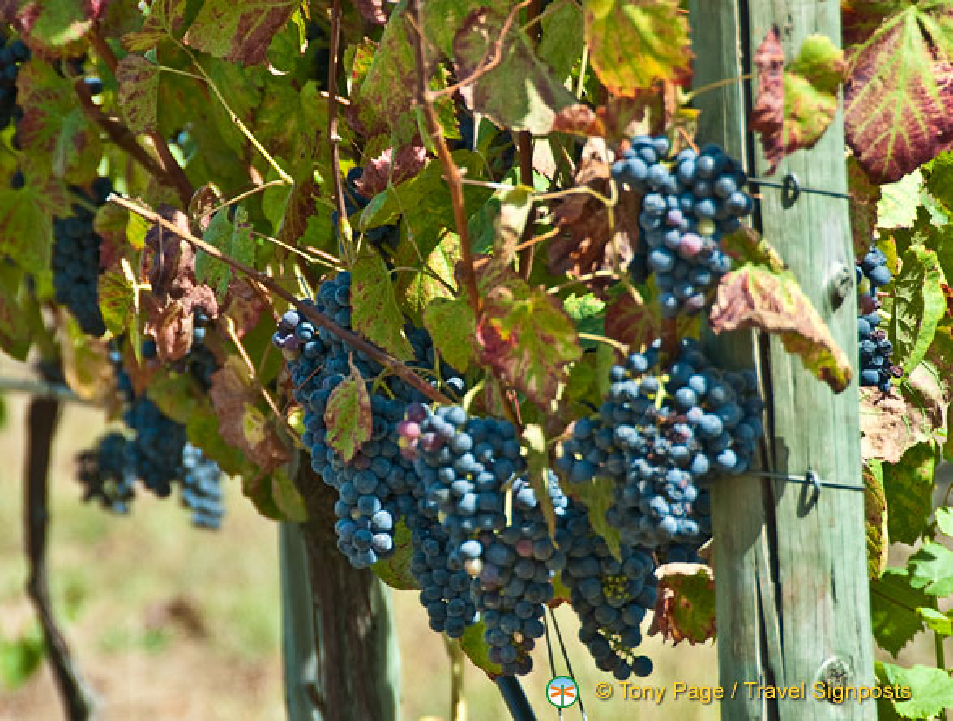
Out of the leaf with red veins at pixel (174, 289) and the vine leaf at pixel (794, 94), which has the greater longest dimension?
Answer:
the leaf with red veins
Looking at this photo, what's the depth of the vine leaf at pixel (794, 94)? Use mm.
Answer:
approx. 958mm
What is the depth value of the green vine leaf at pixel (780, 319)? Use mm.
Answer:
approx. 958mm
